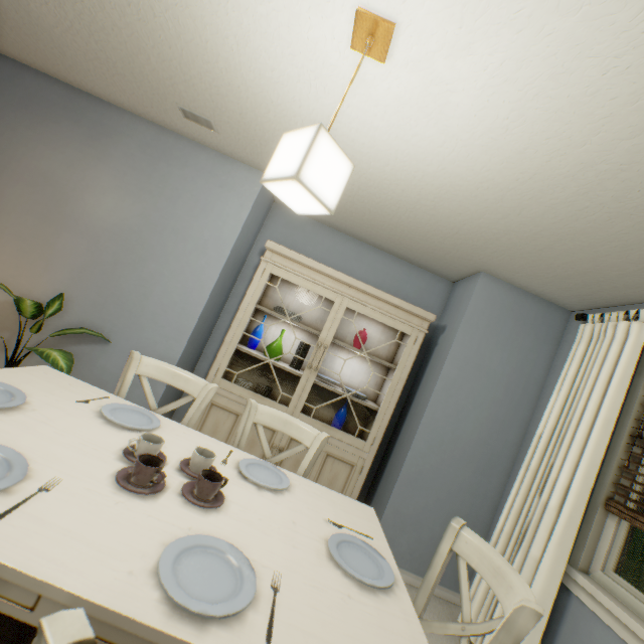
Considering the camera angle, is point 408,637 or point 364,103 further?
point 364,103

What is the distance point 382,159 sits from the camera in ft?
6.05

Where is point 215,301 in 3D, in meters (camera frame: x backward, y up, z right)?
(-2.76, 0.18, -0.91)

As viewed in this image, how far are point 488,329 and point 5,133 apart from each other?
13.8ft

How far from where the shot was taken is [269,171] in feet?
3.64

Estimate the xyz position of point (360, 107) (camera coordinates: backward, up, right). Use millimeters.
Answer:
(-1542, 1029, 186)

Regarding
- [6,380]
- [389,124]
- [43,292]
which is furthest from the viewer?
[43,292]

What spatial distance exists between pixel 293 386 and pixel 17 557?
2.36m

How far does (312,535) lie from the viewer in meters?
1.10

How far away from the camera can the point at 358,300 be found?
262cm

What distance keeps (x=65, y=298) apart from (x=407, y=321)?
2695 mm

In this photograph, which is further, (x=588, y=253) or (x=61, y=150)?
(x=61, y=150)

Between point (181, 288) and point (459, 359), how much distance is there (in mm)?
2301

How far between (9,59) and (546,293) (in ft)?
15.5

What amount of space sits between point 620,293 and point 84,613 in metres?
2.89

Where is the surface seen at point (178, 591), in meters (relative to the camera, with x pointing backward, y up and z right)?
(-0.67, -0.56, -0.30)

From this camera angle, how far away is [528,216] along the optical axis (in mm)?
1783

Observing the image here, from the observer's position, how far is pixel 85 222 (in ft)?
8.36

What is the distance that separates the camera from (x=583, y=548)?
1831 mm

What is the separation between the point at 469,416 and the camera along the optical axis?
2.59 m

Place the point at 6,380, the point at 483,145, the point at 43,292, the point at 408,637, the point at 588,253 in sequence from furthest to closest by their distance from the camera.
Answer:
the point at 43,292 → the point at 588,253 → the point at 483,145 → the point at 6,380 → the point at 408,637

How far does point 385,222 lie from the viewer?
2.58 meters

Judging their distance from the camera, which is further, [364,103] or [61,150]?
[61,150]
